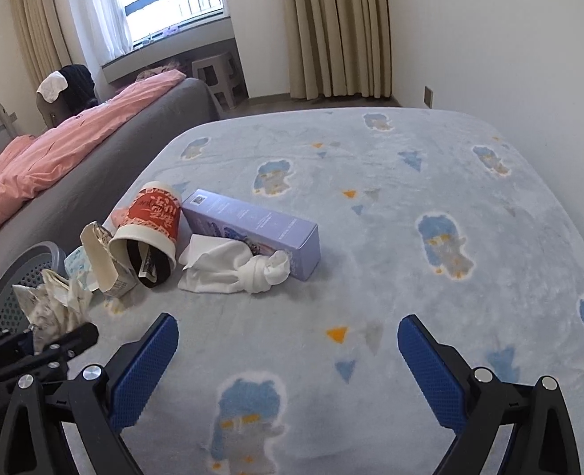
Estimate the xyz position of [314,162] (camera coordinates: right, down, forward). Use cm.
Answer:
(3.1, -10.5, 37.3)

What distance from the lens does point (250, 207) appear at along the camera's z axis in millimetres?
252

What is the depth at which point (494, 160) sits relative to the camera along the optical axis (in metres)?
0.33

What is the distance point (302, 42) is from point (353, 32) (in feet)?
1.12

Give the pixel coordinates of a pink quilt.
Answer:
(44, 164)

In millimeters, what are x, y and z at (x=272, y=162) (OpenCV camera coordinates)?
(-28, -109, 389)

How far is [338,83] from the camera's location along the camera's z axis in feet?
5.39

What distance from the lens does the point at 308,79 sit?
162.6cm

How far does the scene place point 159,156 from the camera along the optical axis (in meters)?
0.49

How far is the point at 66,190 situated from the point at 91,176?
3.04 inches

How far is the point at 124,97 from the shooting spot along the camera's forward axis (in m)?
0.77

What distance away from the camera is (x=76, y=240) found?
0.48 m

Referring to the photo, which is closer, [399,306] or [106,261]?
[399,306]

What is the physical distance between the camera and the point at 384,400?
156mm

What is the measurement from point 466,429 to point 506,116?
2.565 feet

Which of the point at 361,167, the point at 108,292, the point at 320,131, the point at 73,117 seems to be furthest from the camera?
the point at 73,117

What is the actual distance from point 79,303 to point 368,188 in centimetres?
31.4

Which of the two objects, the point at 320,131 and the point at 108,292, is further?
the point at 320,131
